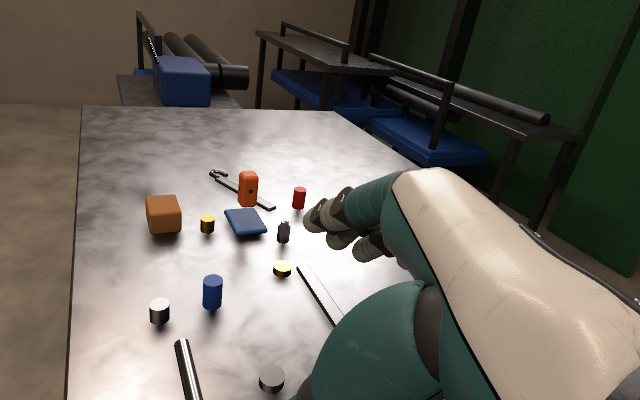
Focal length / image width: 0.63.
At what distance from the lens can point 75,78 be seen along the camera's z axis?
386.8 centimetres

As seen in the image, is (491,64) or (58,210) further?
(491,64)

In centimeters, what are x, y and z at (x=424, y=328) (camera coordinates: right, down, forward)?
(2.4, 2.9, 9.3)

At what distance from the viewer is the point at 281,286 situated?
727 millimetres

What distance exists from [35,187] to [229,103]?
133.4 centimetres

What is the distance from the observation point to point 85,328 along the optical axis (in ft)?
1.907

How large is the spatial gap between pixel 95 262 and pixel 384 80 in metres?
2.677

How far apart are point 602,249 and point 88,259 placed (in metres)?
3.060

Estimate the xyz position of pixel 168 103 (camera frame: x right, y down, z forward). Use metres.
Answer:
(-0.759, -0.483, 2.065)

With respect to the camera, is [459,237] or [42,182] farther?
[42,182]

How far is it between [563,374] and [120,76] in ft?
9.218

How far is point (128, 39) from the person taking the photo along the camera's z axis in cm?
390.6

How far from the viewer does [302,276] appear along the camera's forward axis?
2.457 feet

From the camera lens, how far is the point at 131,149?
115.3 centimetres

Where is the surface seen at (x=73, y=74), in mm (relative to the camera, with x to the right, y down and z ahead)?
(-2299, -1171, 3846)

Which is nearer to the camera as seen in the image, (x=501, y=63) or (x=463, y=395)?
(x=463, y=395)

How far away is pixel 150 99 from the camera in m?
2.148

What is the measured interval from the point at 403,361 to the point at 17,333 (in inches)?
76.30

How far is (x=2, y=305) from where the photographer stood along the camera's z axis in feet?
5.493

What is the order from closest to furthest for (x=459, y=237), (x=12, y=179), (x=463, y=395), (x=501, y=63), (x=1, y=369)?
(x=463, y=395) → (x=459, y=237) → (x=1, y=369) → (x=12, y=179) → (x=501, y=63)

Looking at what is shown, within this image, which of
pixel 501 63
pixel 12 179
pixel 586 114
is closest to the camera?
pixel 12 179

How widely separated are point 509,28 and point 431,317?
146.84 inches

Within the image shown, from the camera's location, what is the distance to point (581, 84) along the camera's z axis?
2.783m
